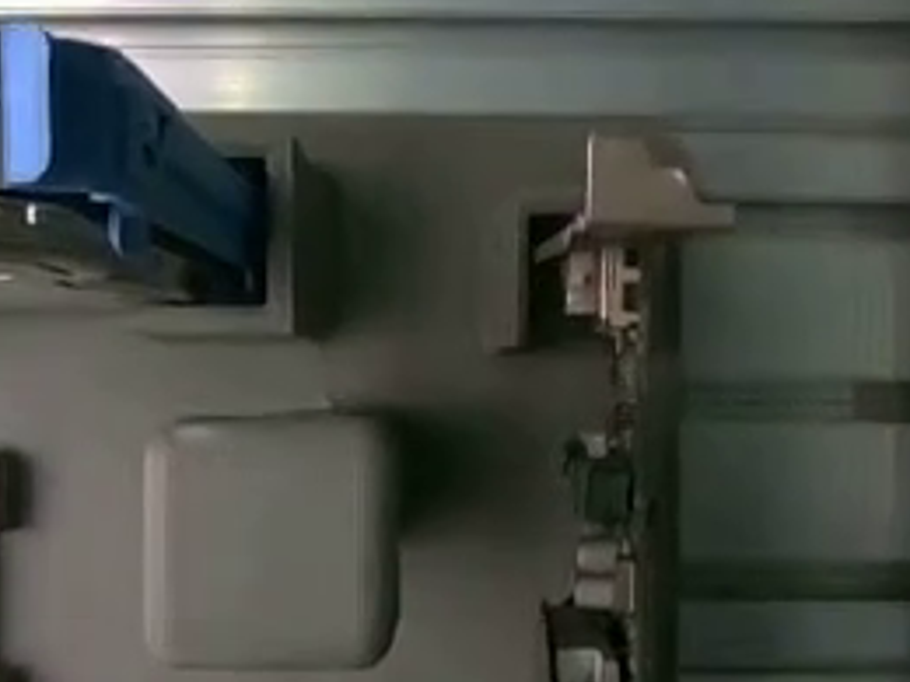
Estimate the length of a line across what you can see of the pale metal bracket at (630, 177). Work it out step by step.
Actual size: about 1.3 cm
Endpoints: (625, 138), (639, 238)
Size in the image = sqrt((639 - 625)^2 + (238 - 138)^2) = 101 px
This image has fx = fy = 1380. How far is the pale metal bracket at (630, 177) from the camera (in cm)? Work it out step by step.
Depth = focal length * actual size / size in the image = 1380 * 1.3 / 101 = 17.8 cm
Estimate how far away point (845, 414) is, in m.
0.303
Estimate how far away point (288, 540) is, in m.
0.158
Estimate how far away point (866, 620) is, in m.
0.304
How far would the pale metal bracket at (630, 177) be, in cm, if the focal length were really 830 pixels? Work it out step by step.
Depth = focal length * actual size / size in the image = 830 * 1.3 / 101 = 10.7 cm
